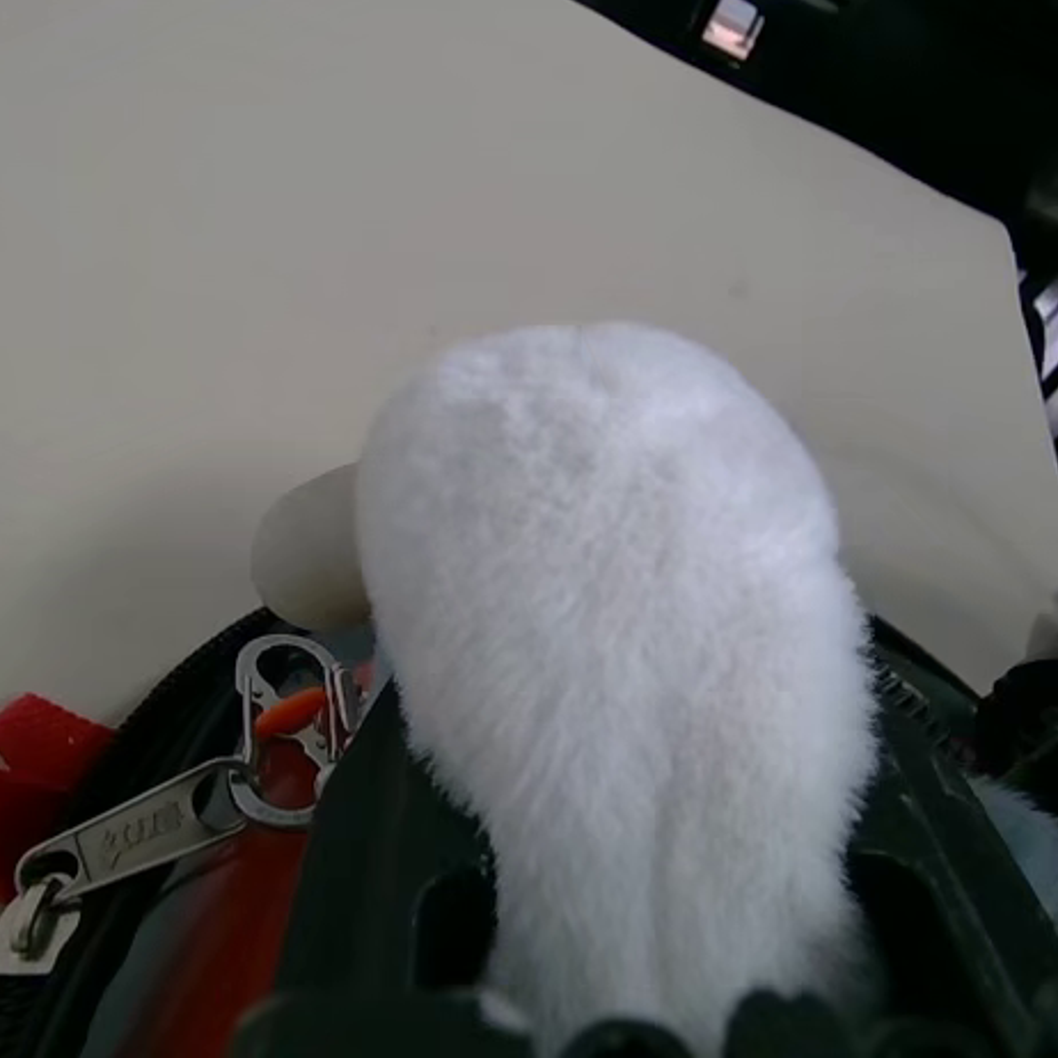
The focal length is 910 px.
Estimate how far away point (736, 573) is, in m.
0.064
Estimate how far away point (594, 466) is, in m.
0.067
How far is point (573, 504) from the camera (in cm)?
6.5
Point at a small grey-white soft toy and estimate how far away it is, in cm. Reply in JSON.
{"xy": [612, 598], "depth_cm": 6.2}
